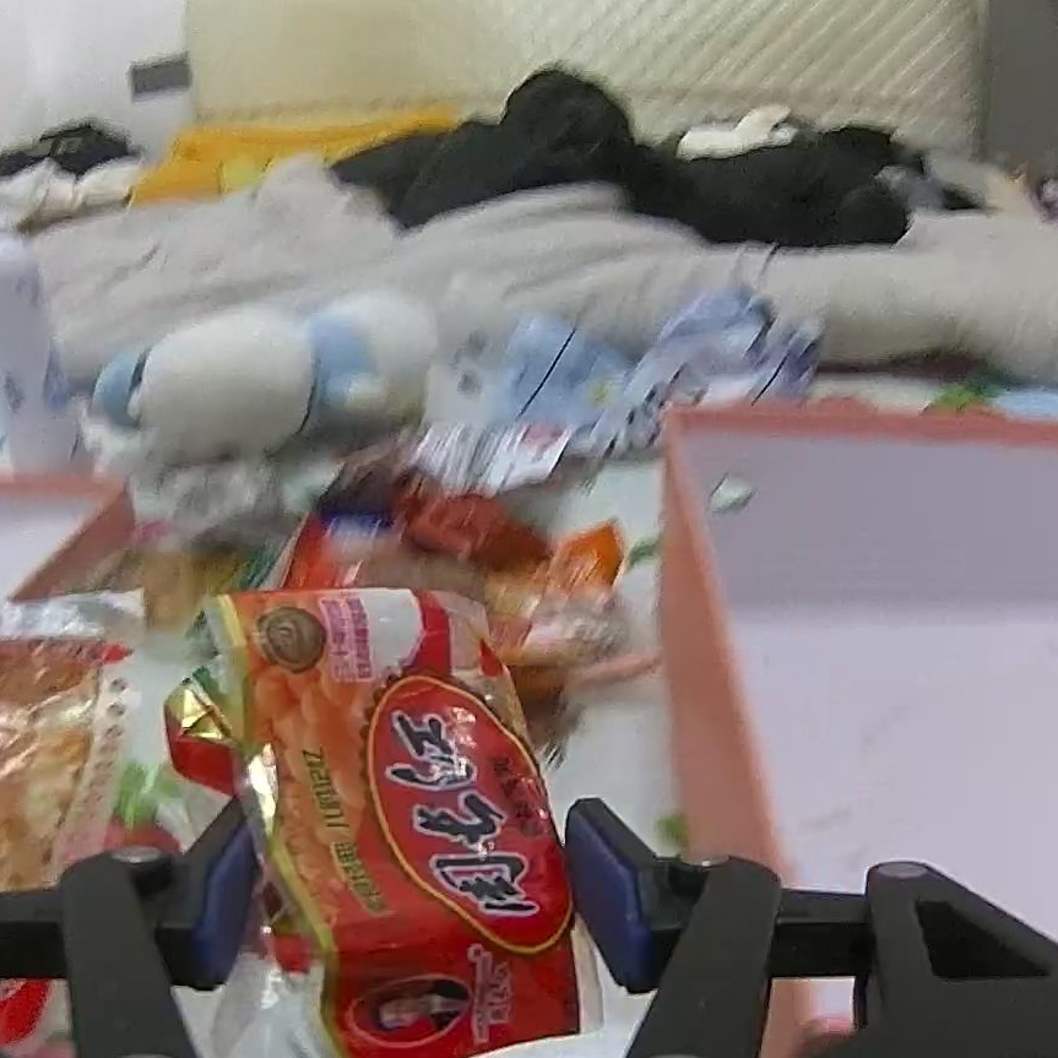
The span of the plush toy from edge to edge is 10.5 cm.
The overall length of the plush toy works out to 26.3 cm.
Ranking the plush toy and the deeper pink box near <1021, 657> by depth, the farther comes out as the plush toy.
